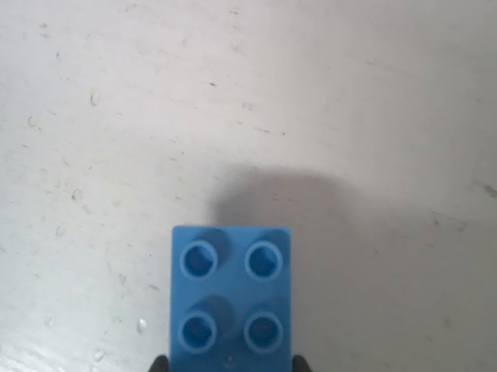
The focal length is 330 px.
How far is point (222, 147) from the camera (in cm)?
12.0
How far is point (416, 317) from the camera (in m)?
0.114
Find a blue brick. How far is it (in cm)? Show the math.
Location: (230, 269)
Endpoints: (170, 354), (291, 355)
Apparent size = sqrt((291 - 170)^2 + (355 - 354)^2) = 121 px
Physical size: about 3.0 cm
Distance from the camera = focal length * physical size / apparent size = 330 * 3.0 / 121 = 8.2 cm
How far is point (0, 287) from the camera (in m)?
0.119
